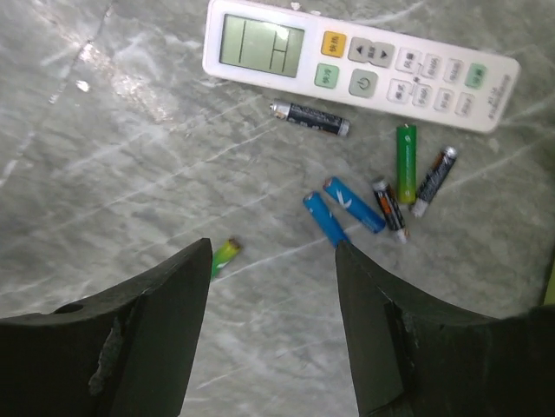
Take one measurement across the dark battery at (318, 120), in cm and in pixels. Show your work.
Real span ≈ 4.4 cm
Edge pixels: (270, 105), (349, 130)
Span in the image = √((349 - 270)² + (130 - 105)²) = 83 px
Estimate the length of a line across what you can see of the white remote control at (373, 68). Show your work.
Real span ≈ 14.9 cm
Edge pixels: (205, 33), (509, 97)
Span in the image = √((509 - 205)² + (97 - 33)²) = 311 px
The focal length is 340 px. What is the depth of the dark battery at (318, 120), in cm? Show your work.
Distance = focal length × real span / span in the image = 340 × 4.4 / 83 = 18.0 cm
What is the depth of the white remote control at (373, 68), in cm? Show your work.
Distance = focal length × real span / span in the image = 340 × 14.9 / 311 = 16.3 cm
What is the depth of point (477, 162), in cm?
19.5
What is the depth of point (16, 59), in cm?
18.1
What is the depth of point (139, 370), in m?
0.079
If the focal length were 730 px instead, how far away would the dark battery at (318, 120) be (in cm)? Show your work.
Distance = focal length × real span / span in the image = 730 × 4.4 / 83 = 38.7 cm
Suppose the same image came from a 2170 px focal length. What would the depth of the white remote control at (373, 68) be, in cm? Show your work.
Distance = focal length × real span / span in the image = 2170 × 14.9 / 311 = 104.0 cm
